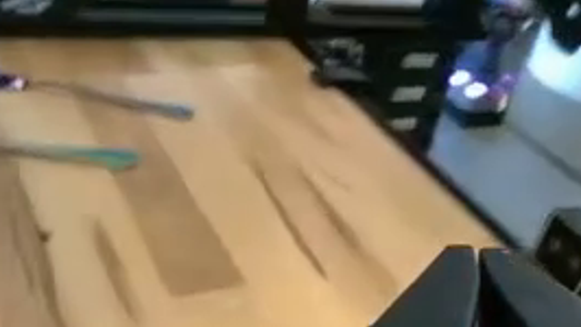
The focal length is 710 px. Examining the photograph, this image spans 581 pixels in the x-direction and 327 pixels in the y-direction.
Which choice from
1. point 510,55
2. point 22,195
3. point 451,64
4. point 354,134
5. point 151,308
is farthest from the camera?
point 510,55

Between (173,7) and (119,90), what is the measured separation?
17.1cm

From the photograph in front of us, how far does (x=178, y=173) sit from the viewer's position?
502 mm

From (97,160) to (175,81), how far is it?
0.15 meters

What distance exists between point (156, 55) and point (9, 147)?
20.0 centimetres

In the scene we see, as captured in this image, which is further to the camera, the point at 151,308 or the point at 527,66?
the point at 527,66

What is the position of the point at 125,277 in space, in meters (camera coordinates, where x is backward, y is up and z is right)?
(-0.404, -0.062, -0.087)

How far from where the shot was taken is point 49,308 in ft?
1.24

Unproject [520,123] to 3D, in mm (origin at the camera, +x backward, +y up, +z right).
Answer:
(-3036, 181, 1027)

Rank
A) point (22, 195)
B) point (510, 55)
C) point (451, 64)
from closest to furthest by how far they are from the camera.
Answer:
point (22, 195)
point (451, 64)
point (510, 55)

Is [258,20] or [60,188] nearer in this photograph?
[60,188]

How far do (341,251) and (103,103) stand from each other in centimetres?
23.7

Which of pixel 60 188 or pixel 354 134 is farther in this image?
pixel 354 134

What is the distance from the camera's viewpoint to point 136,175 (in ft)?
1.62

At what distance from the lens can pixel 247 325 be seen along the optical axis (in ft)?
1.25

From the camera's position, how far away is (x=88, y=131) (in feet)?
1.75

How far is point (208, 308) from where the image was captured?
1.283 ft

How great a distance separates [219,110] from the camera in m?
0.59

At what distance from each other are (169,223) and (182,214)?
0.01 metres

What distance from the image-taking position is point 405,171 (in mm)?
549

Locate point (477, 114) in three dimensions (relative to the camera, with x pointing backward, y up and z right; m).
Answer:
(-2.931, 0.210, 0.797)

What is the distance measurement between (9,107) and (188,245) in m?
0.20

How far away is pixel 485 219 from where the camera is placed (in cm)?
50.4
